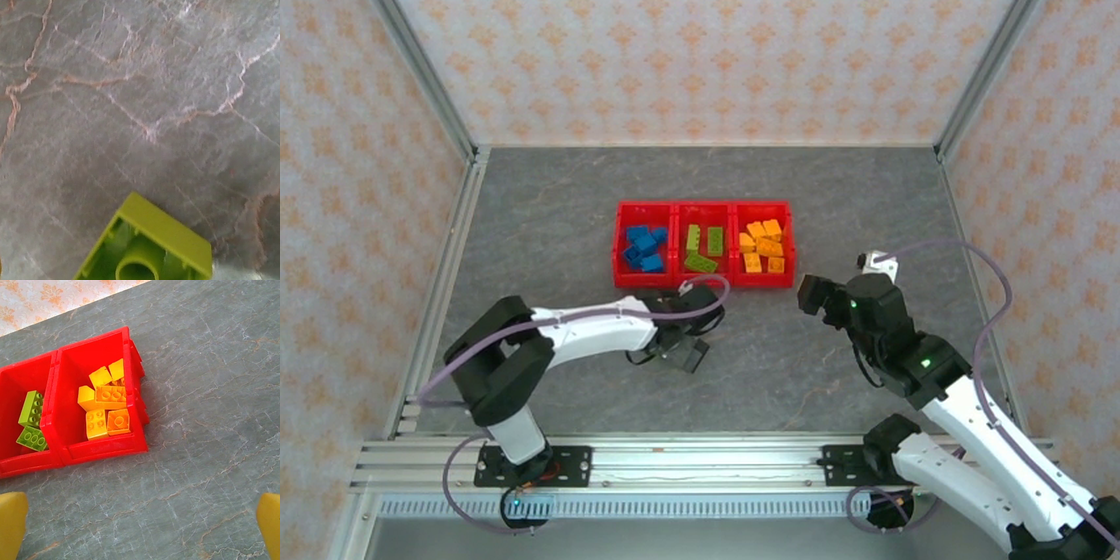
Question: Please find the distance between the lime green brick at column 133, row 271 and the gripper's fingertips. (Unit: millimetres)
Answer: roughly 6 millimeters

